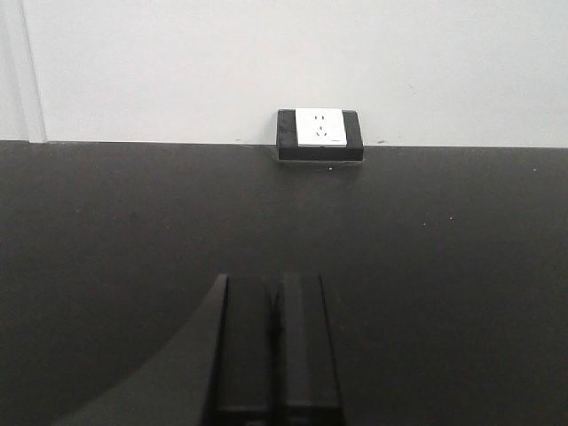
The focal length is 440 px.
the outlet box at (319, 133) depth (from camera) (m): 0.754
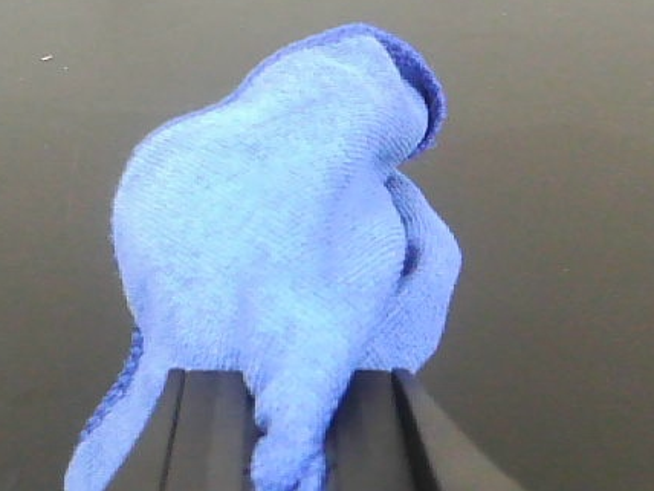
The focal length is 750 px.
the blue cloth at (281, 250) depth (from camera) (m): 0.130
